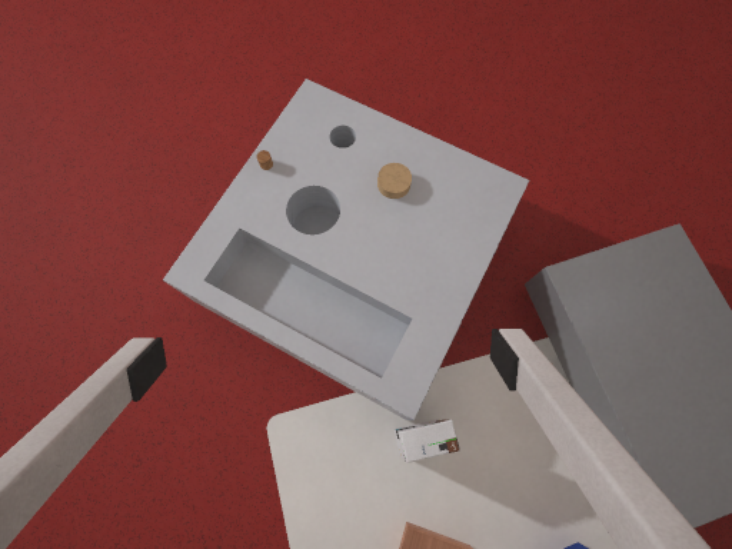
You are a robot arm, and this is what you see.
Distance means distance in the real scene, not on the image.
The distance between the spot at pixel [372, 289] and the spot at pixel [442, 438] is 10.6 centimeters.
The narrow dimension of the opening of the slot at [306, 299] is 4.5 centimeters.
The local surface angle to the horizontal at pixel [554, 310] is 90 degrees.
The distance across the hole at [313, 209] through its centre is 4.0 centimeters.
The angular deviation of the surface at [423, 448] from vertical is 90 degrees.
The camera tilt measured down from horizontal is 72 degrees.
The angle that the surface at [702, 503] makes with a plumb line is 90 degrees.
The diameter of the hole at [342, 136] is 2.1 centimeters.
